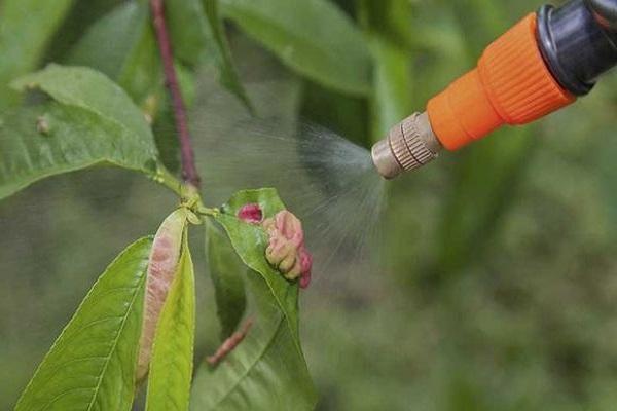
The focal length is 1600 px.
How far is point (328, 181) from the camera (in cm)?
57.4
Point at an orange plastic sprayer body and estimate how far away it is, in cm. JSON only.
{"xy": [498, 90], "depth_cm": 51.4}
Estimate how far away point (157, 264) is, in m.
0.50
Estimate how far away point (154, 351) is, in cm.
48.5
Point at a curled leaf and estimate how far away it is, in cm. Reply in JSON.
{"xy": [159, 282], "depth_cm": 49.9}
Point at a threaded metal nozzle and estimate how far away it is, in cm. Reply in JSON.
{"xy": [406, 147], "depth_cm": 52.4}
